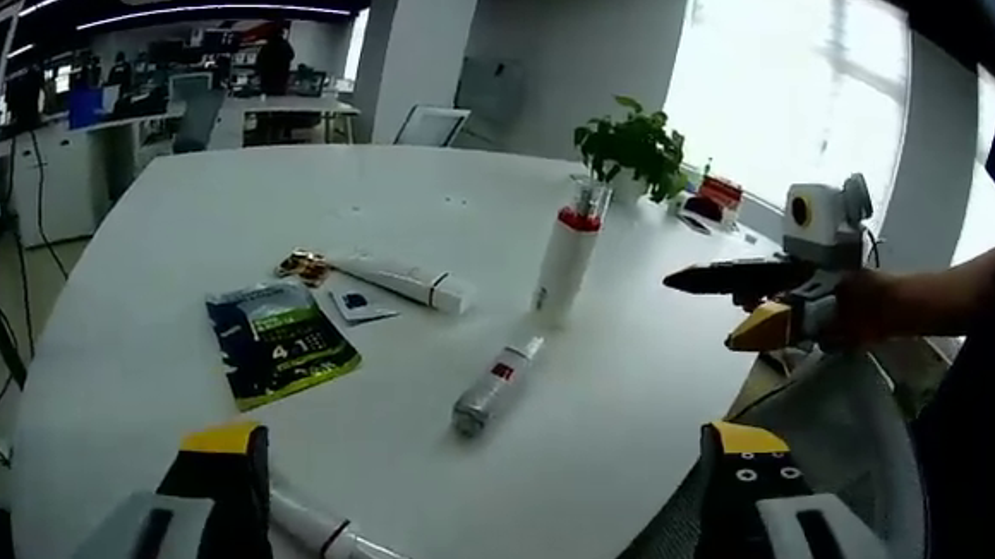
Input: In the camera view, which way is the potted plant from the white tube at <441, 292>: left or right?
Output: right
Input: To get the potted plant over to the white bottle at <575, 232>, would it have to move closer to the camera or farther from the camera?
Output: closer
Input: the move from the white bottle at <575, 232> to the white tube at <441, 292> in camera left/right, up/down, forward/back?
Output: 13 centimeters left / 6 centimeters down / 3 centimeters forward
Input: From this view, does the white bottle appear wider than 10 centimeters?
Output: nope
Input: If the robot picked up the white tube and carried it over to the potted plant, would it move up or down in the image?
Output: up
